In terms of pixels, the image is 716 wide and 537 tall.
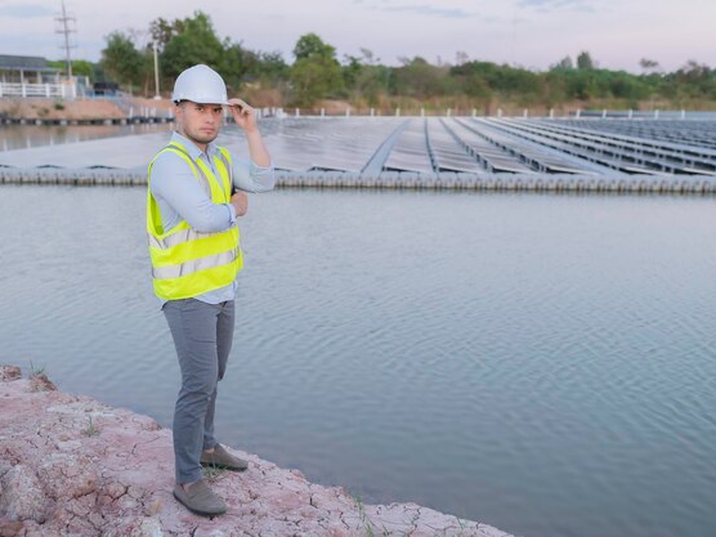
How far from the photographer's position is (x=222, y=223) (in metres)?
2.84

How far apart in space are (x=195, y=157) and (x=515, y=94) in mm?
73988

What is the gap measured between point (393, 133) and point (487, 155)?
1356 cm

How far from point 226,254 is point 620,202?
518 inches

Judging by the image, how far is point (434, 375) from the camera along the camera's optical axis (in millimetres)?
5641

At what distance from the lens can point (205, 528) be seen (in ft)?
9.62

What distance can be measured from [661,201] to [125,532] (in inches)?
565

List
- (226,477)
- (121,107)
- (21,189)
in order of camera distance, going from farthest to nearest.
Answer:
(121,107) → (21,189) → (226,477)

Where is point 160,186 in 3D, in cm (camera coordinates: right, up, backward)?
(-77, 32, -284)

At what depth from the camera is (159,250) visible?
2955 millimetres

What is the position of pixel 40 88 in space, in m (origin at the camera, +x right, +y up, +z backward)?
(-21.66, 12.30, -49.97)

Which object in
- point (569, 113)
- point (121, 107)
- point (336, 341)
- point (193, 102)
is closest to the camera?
point (193, 102)

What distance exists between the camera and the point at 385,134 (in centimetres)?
3479

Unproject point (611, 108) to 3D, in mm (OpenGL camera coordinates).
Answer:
(24176, 15261, -70359)

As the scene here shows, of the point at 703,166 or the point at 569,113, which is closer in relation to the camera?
the point at 703,166

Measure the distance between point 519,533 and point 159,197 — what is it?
2.38 metres

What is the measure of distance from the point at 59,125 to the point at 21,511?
47.9m

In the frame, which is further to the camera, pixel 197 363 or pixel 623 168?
pixel 623 168

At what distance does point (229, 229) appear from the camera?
307 cm

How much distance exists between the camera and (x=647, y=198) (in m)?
15.3

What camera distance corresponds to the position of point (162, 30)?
74.9m

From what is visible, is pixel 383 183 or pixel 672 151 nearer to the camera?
pixel 383 183

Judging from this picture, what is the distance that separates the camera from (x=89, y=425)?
12.7ft
